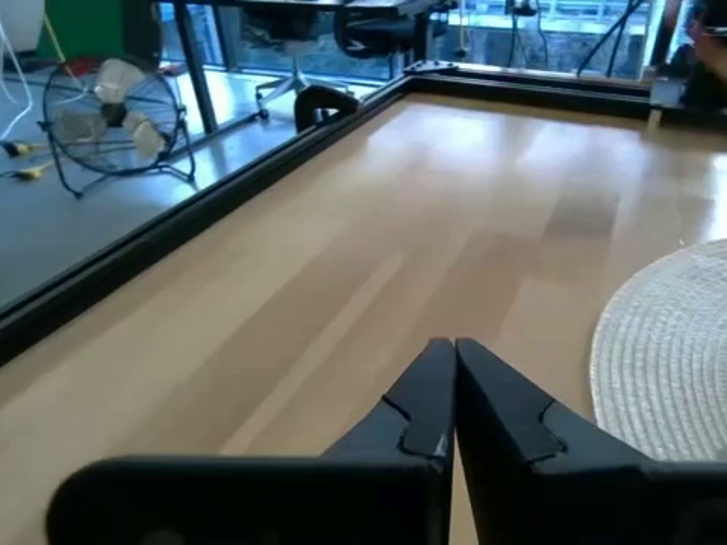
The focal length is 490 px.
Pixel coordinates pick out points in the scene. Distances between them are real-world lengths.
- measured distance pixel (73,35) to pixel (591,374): 4.1 metres
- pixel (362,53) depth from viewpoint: 2.4 metres
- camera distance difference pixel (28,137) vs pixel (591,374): 2.9 metres
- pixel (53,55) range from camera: 3.8 metres
